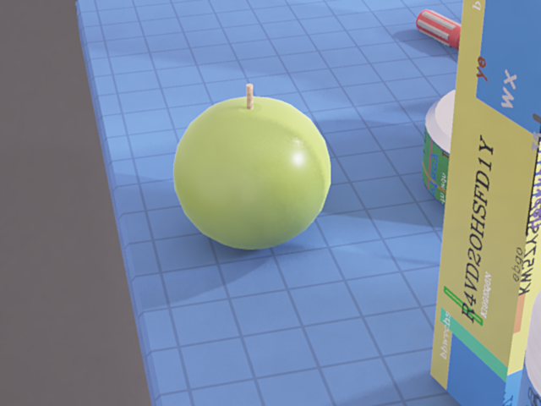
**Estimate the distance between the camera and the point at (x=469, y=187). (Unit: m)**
approx. 0.318 m

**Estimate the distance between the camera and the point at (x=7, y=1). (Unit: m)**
approx. 2.896 m

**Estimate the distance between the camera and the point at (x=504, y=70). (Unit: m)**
approx. 0.288 m

